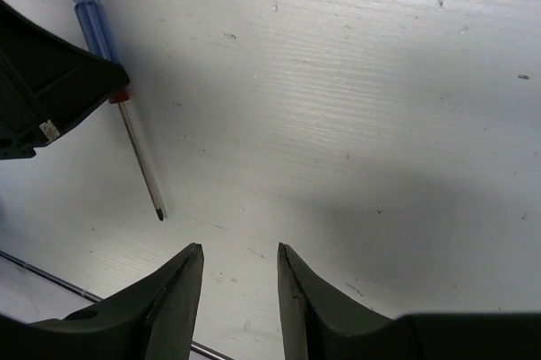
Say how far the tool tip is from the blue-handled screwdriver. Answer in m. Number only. 0.189
